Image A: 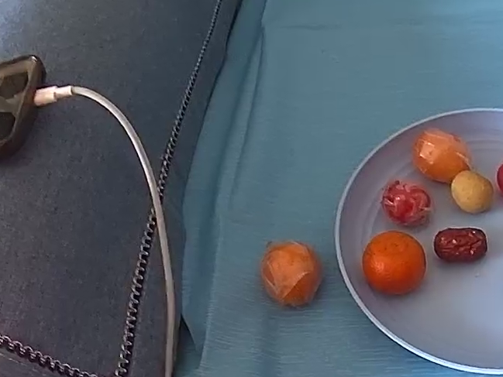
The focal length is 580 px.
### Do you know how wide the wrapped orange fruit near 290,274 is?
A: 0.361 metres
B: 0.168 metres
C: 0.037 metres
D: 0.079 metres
C

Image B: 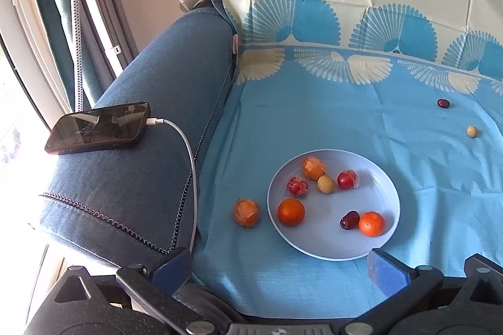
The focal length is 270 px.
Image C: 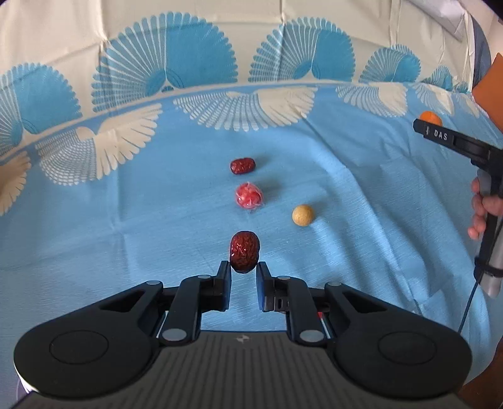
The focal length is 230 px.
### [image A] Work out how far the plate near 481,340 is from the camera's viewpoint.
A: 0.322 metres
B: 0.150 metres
A

